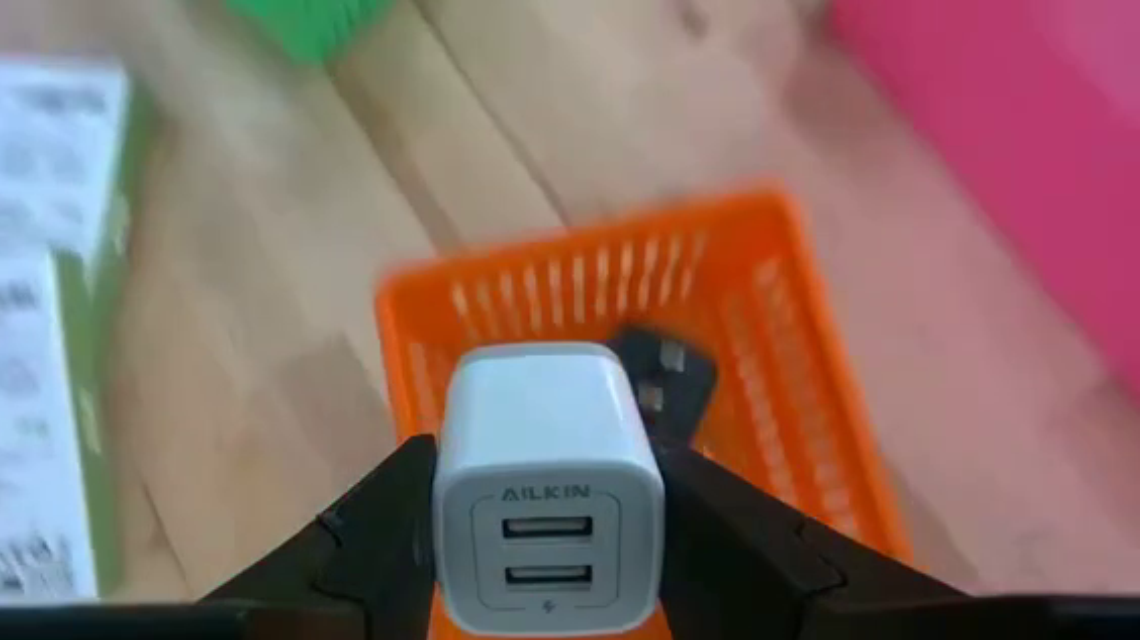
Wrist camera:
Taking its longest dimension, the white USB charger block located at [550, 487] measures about 0.047 metres.
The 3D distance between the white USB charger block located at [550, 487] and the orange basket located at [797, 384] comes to 0.113 metres.
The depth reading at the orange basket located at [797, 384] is 0.173 metres.
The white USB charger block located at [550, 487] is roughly 0.031 metres across.
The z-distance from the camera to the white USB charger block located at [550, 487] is 0.086 metres.
